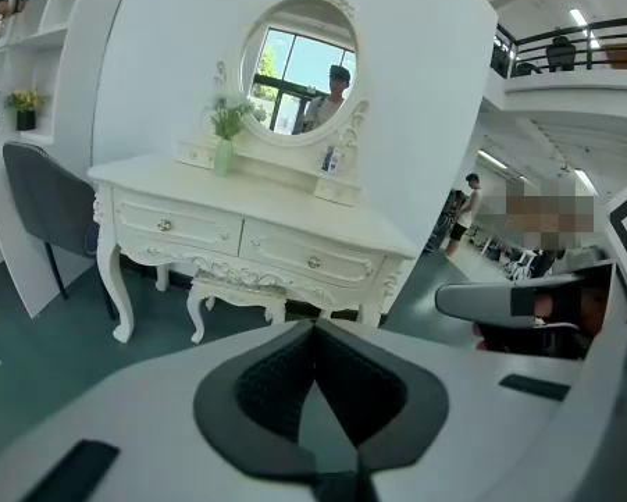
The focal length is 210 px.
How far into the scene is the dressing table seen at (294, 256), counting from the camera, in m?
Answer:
Estimated at 0.556 meters.
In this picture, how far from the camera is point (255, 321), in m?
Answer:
I'd estimate 1.100 meters.
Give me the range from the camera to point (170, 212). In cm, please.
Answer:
46.5 centimeters or so.
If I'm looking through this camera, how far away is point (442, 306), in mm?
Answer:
It's 154 millimeters away.
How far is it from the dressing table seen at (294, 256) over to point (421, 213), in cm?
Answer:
About 78.7 centimeters.
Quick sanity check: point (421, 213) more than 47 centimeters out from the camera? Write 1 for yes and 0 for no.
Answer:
1
